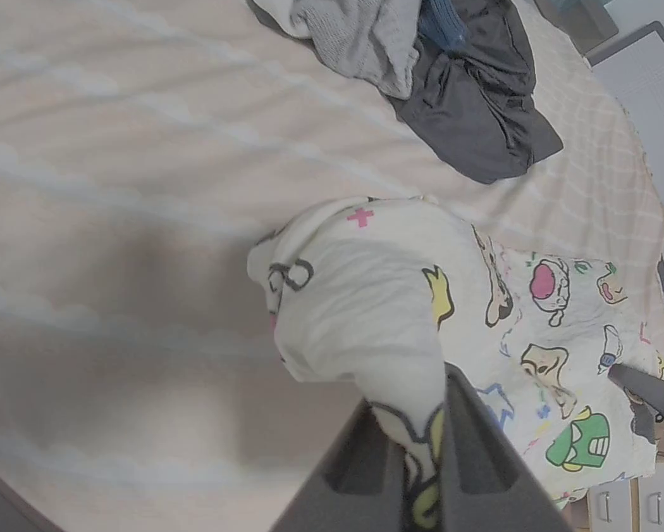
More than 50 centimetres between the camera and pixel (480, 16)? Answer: no
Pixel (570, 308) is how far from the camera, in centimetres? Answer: Estimated at 16.6 centimetres.
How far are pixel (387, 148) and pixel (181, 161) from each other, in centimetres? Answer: ~19.3 centimetres
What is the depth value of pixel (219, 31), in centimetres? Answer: Around 24.5 centimetres.
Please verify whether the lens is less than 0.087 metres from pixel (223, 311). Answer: no
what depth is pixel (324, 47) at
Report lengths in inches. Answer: It's about 10.9 inches away.
